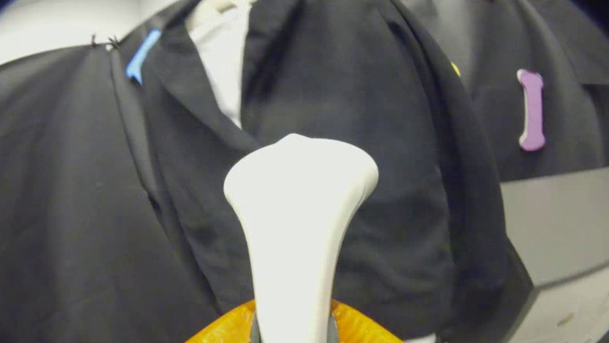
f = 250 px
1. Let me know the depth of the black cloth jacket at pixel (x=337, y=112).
about 23.4 cm
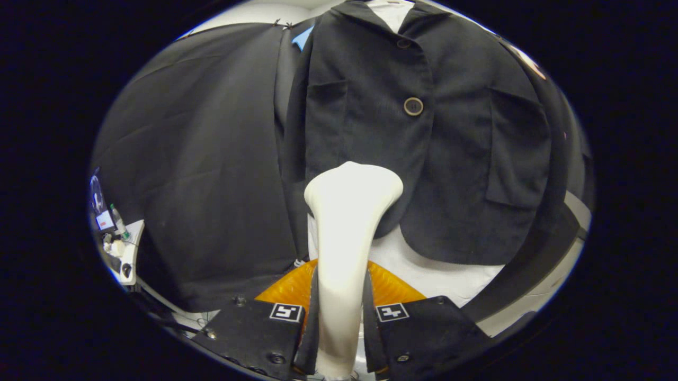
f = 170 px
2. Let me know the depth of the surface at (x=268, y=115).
about 61.5 cm
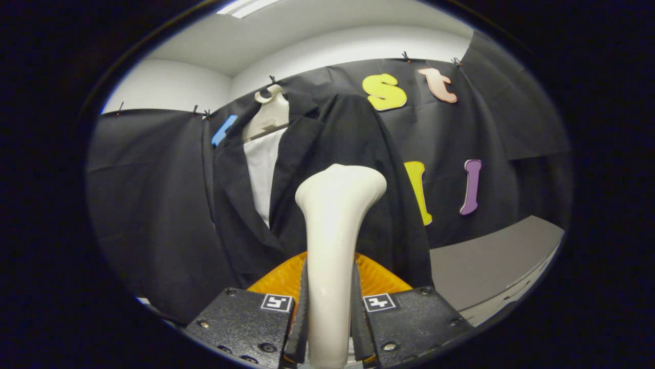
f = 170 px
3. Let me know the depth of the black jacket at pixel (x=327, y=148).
about 23.8 cm
